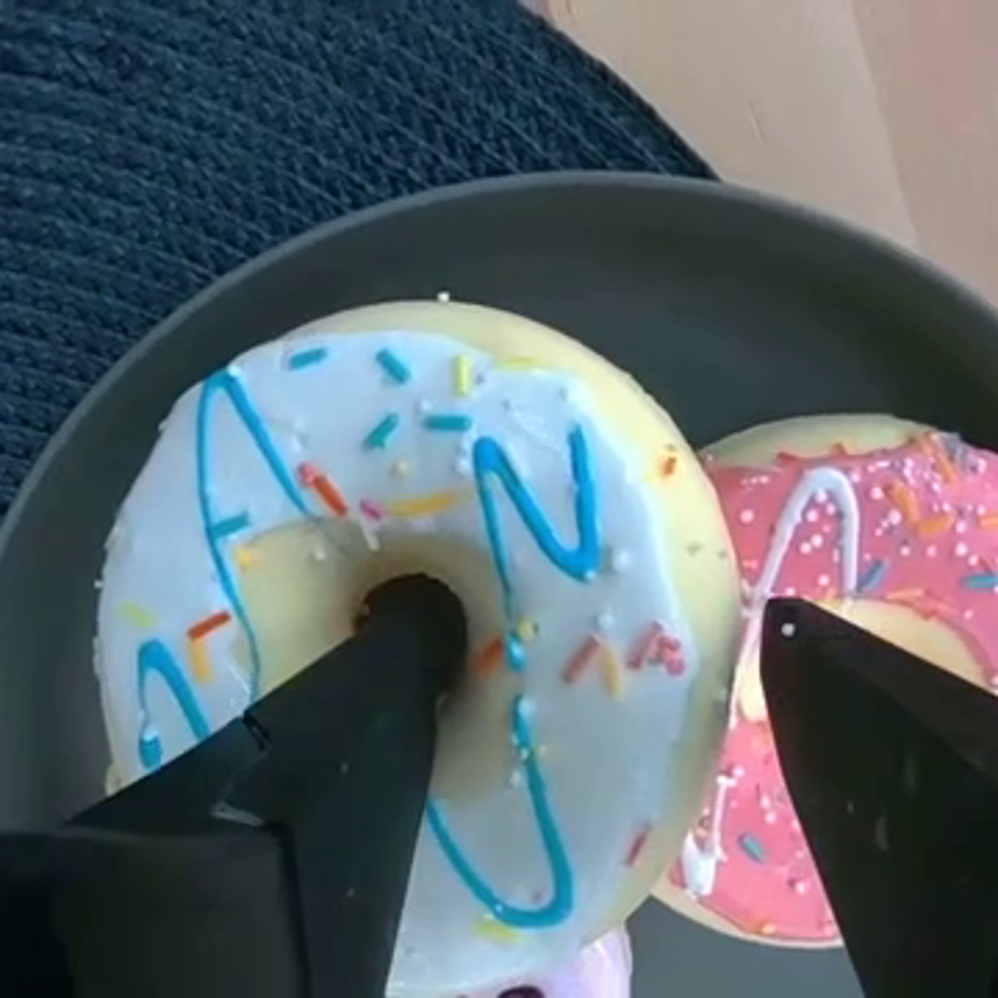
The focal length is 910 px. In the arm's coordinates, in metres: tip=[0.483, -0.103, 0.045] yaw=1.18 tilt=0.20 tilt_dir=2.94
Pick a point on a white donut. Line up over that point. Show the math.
White donut: pixel (600, 589)
Going straight down, the gripper lands at: (621, 652)
Error right in the image ≈ -0.003 m
Error up in the image ≈ 0.011 m
Image right, in the arm's axes = (cos(yaw), sin(yaw)) = (cos(1.18), sin(1.18)) = (0.381, 0.925)
Image up, in the arm's axes = (-sin(yaw), cos(yaw)) = (-0.925, 0.381)
Move = error right × image right + error up × image up = -0.003 × (0.381, 0.925) + 0.011 × (-0.925, 0.381) = (-0.011, 0.001) m
New position = tip + move = (0.483, -0.103) + (-0.011, 0.001) = (0.472, -0.102) m
Length of the move = √((-0.011)² + 0.001²) = 0.011 m
Already lined up (within 0.02 m)? 0.011 < 0.02, so yes
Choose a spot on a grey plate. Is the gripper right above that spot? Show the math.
Grey plate: pixel (67, 555)
Going straight down, the gripper lands at: (621, 652)
Error right in the image ≈ -0.088 m
Error up in the image ≈ 0.003 m
Image right, in the arm's axes = (cos(yaw), sin(yaw)) = (cos(1.18), sin(1.18)) = (0.381, 0.925)
Image up, in the arm's axes = (-sin(yaw), cos(yaw)) = (-0.925, 0.381)
Move = error right × image right + error up × image up = -0.088 × (0.381, 0.925) + 0.003 × (-0.925, 0.381) = (-0.036, -0.080) m
New position = tip + move = (0.483, -0.103) + (-0.036, -0.080) = (0.447, -0.183) m
Length of the move = √((-0.036)² + (-0.080)²) = 0.088 m
Lined up (within 0.02 m)? 0.088 ≥ 0.02, so no
